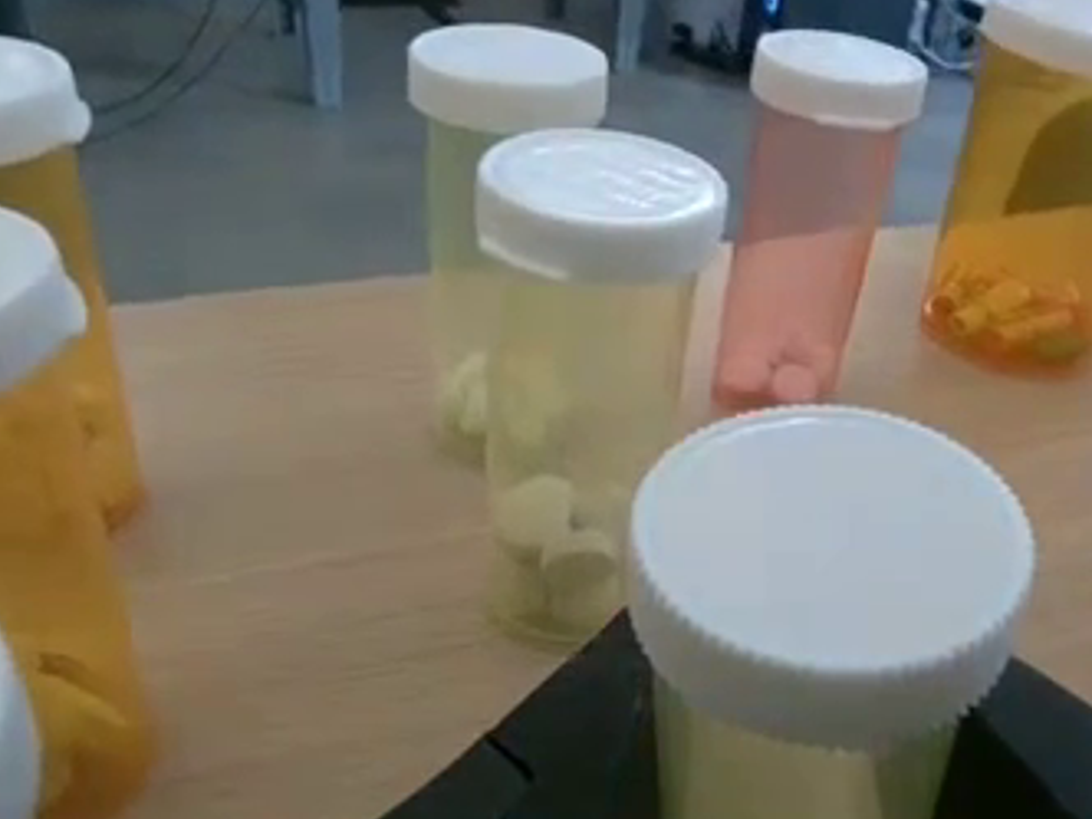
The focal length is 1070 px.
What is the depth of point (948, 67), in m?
3.32
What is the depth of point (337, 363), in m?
0.19
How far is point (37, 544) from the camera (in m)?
0.10
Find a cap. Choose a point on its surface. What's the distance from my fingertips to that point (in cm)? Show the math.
Where the fingertips would meet: pixel (766, 654), depth ≈ 11.0 cm
Cap: pixel (830, 534), depth ≈ 7.0 cm
Forward = object depth - fingertip depth = 7.0 - 11.0 = -4.0 cm
Right of the fingertips ≈ 0.0 cm
Down from the fingertips ≈ -1.5 cm
Total distance = √(forward² + right² + down²) = √((-4.0)² + 0.0² + (-1.5)²) = 4.3 cm
